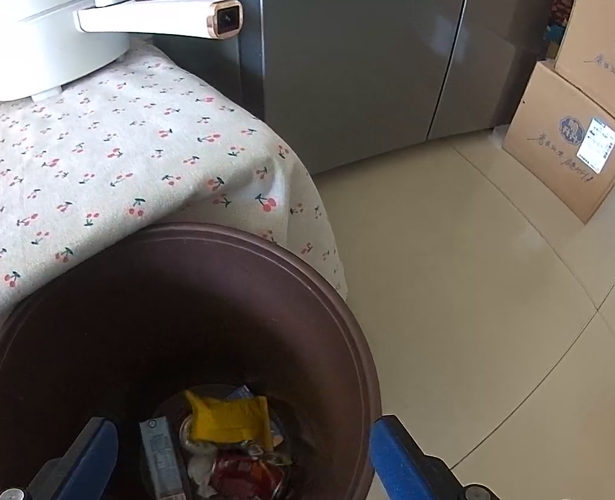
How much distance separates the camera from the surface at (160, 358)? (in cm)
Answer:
34.4 centimeters
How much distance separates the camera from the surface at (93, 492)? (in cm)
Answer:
6.7 centimeters
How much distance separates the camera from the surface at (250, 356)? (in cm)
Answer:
36.5 centimeters
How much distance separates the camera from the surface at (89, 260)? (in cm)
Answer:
21.3 centimeters
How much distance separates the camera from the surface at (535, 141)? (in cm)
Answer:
82.5 centimeters
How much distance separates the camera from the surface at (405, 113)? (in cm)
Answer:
66.5 centimeters
